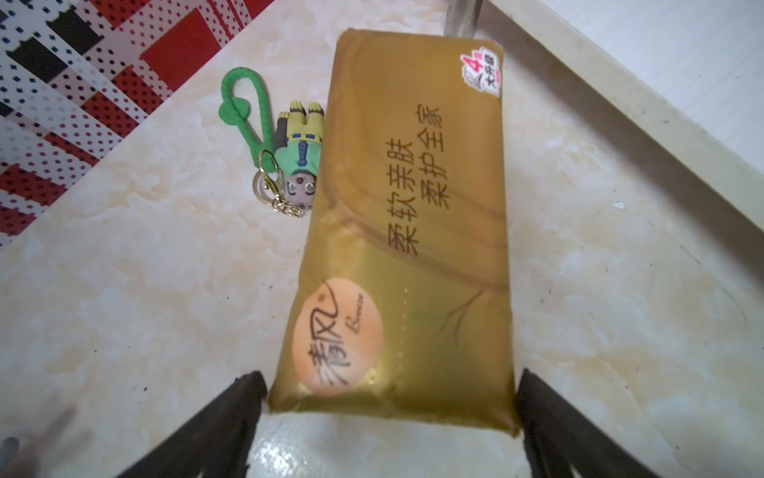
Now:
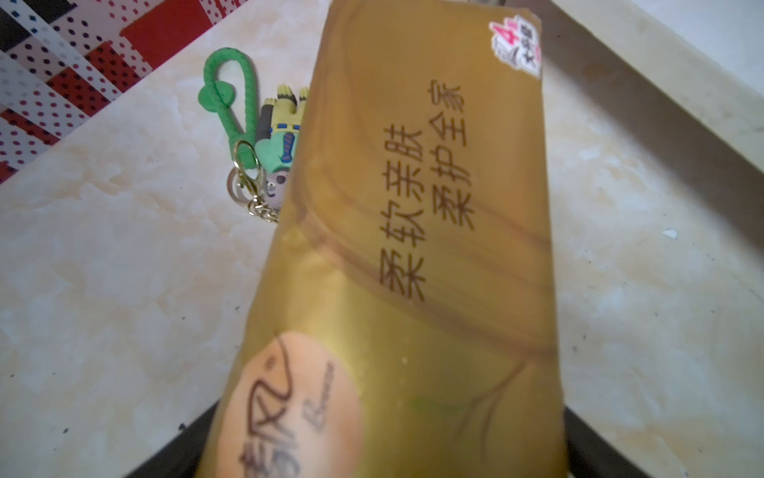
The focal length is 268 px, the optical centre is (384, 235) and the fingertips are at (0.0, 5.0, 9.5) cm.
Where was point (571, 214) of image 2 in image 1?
[538, 194]
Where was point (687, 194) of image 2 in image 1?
[633, 172]
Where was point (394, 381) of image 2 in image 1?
[400, 303]
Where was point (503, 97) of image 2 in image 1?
[471, 114]
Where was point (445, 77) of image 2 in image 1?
[428, 101]
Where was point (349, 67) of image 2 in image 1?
[354, 96]
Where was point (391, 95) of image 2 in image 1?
[387, 116]
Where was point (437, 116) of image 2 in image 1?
[423, 131]
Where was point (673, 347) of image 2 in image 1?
[619, 295]
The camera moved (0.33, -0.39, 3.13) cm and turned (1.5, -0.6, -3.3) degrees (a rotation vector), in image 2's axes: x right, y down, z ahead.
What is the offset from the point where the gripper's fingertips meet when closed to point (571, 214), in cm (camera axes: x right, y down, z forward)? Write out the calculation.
In image 1: (538, 194)
Lens distortion: small
Without the rotation = (538, 194) rotated by (-1.5, 0.6, 3.3) degrees = (543, 210)
Disparity in x = 543 - 571 = -28 px
Pixels from centre = 543 - 384 = 159 px
Depth = (focal length * move right - pixels from centre * move ahead) / disparity = (268 * 0.33 - 159 * 3.13) / (-28) = (88.44 - 497.67) / (-28) = -409.23 / (-28) = 14.6 cm
Right of the camera = (x - centre x) * depth / focal length = (571 - 384) * 14.6 / 268 = 10.2 cm
Down from the camera = (y - centre y) * depth / focal length = (214 - 235) * 14.6 / 268 = -1.1 cm
From the fingertips = (right, down, depth) - fingertips = (10.2, -1.1, 14.6) - (0.0, 5.0, 9.5) = (10.2, -6.1, 5.1) cm
Would closing now pinch that exact spot? no
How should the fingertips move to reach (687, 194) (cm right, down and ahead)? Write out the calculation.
In image 1: (633, 172)
Lens distortion: small
Without the rotation = (633, 172) rotated by (-1.5, 0.6, 3.3) degrees = (640, 193)
Disparity in x = 640 - 687 = -47 px
Pixels from centre = 640 - 384 = 256 px
Depth = (focal length * move right - pixels from centre * move ahead) / disparity = (268 * 0.33 - 256 * 3.13) / (-47) = (88.44 - 801.28) / (-47) = -712.84 / (-47) = 15.2 cm
Right of the camera = (x - centre x) * depth / focal length = (687 - 384) * 15.2 / 268 = 17.2 cm
Down from the camera = (y - centre y) * depth / focal length = (194 - 235) * 15.2 / 268 = -2.3 cm
From the fingertips = (right, down, depth) - fingertips = (17.2, -2.3, 15.2) - (0.0, 5.0, 9.5) = (17.2, -7.3, 5.7) cm
Would closing now pinch that exact spot? no
